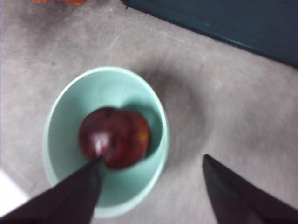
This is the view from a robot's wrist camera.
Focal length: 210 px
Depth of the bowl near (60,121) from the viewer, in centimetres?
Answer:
approx. 20.1 cm
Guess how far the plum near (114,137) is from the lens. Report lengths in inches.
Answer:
approx. 6.8 in
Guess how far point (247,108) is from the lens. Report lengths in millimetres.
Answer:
approx. 190 mm
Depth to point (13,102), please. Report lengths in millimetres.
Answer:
approx. 300 mm
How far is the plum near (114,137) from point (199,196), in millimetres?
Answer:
approx. 97 mm
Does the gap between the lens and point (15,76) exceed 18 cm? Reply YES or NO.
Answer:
YES
